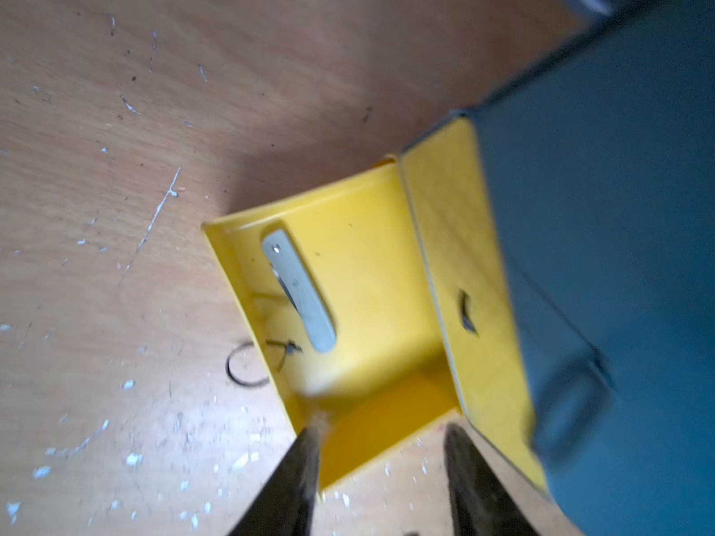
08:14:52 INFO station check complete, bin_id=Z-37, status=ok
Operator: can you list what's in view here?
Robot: there's an open box with a yellow inside and a blue outside, a slim grey object like a folded knife, small dark loops on the box, a scuffed wooden-looking surface and two dark gripper fingers.
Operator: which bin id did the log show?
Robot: bin id Z-37
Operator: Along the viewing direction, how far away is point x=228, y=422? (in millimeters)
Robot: Along the camera's viewing axis, point x=228, y=422 is 247 mm out.
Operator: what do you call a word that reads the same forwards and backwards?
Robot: it's called a palindrome.
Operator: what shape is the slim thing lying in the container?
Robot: it's a long, narrow bar with rounded ends.
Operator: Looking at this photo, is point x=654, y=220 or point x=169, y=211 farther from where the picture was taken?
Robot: Depth comparison of point x=654, y=220 and point x=169, y=211: the farther is point x=169, y=211.
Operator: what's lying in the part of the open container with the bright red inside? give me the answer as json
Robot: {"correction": "the inside is yellow, not red", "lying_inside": "a slim grey object that looks like a folded pocket knife"}
